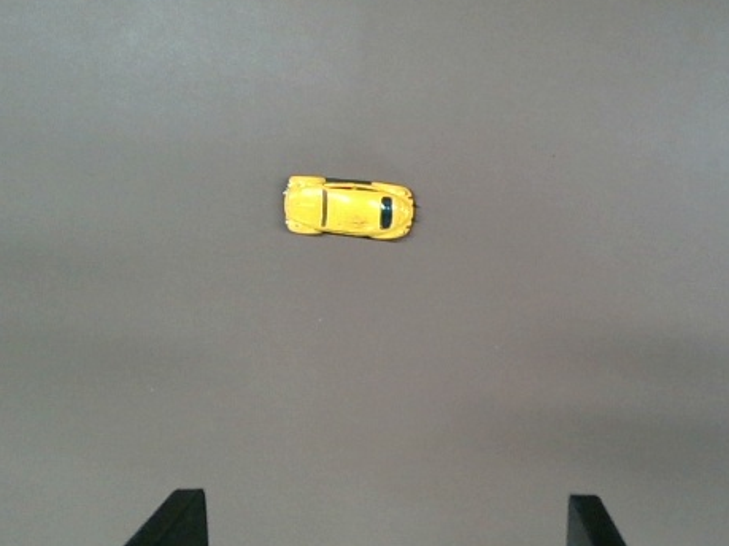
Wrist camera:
the yellow beetle car max extent	4.1 inches
the yellow beetle car grasp width	1.7 inches
sensor-to-yellow beetle car distance	19.4 inches
